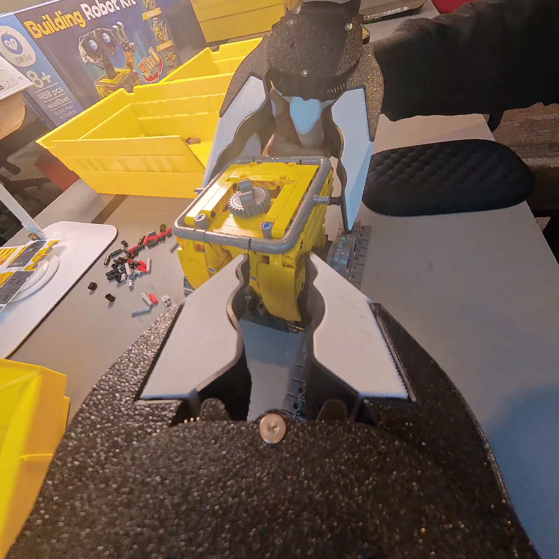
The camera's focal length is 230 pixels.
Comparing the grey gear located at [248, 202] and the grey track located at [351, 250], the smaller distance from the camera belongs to the grey gear.
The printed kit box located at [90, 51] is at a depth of 43 cm.
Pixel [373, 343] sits 8 cm from the camera.
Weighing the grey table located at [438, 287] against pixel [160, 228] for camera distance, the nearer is the grey table located at [438, 287].
